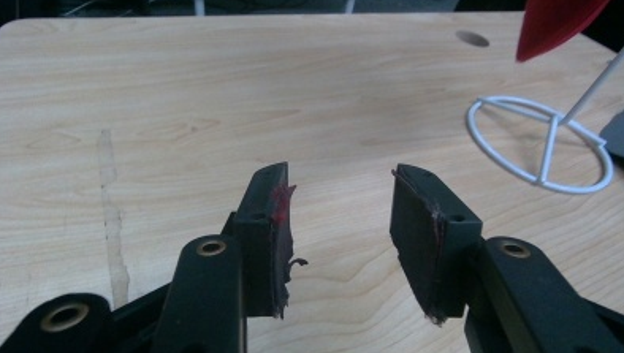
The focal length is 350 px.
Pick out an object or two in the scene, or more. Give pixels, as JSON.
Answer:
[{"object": "red brim", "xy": [556, 19]}]

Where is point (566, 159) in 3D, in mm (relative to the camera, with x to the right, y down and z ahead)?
(240, -16, 324)

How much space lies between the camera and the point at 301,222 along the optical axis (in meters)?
0.226

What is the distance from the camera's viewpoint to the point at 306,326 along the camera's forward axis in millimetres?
180

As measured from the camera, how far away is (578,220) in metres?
0.269

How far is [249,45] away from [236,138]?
0.156 metres

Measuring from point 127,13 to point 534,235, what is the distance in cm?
188.5

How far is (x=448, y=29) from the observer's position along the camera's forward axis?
1.663 ft

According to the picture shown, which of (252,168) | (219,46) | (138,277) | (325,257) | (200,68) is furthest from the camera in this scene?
(219,46)

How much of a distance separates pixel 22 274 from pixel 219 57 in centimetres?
25.0

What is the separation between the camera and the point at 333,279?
201 millimetres

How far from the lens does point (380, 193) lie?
25.5 centimetres

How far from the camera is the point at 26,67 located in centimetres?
28.9

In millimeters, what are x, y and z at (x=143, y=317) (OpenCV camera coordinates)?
(-32, 27, 65)

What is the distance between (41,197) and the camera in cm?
20.7

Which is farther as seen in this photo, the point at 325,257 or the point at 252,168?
the point at 252,168

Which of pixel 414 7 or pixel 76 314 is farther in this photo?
pixel 414 7

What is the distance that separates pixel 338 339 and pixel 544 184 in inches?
8.90
